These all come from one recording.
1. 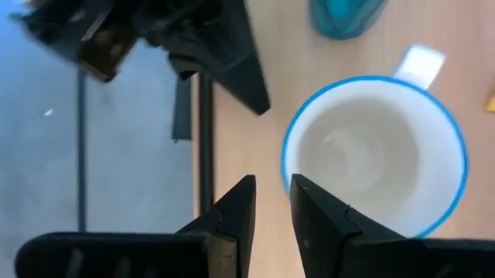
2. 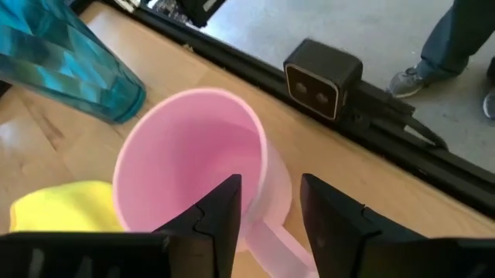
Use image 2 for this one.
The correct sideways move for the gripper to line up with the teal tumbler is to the left.
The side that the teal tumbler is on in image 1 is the right.
